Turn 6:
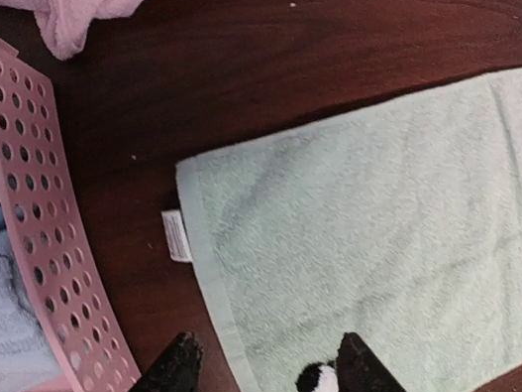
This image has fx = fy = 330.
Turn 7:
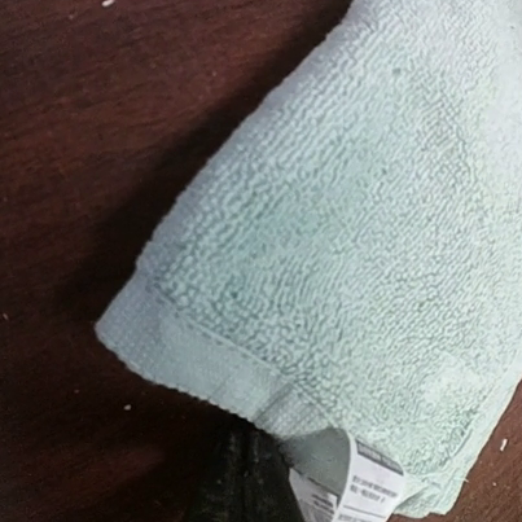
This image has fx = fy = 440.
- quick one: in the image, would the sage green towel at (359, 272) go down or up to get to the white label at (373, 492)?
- down
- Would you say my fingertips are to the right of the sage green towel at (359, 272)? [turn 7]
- no
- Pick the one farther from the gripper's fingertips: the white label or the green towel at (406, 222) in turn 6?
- the green towel
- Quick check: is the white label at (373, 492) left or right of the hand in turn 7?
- right
